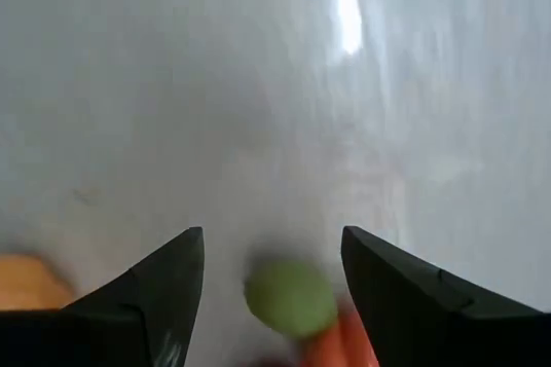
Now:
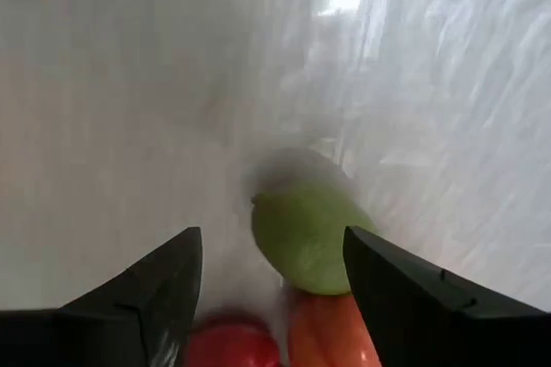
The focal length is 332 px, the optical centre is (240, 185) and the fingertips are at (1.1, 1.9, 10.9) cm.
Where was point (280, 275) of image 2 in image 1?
[280, 333]
